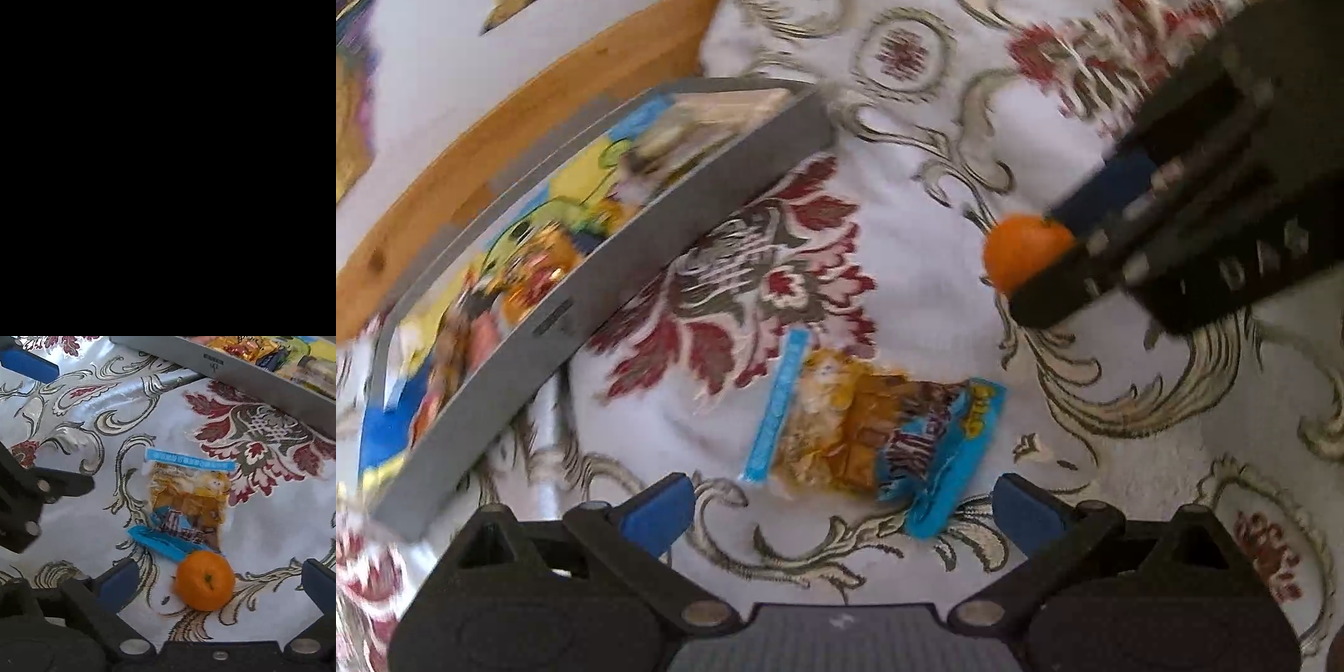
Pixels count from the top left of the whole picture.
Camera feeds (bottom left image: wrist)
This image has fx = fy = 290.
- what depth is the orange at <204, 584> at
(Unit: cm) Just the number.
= 16.4
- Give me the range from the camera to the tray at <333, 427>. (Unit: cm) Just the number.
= 22.2
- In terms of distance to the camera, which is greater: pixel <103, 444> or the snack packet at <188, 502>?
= pixel <103, 444>
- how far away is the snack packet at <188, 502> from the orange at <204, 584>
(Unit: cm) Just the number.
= 7.1
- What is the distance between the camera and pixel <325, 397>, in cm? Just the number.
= 21.0
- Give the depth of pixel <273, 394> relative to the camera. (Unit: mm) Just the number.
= 244
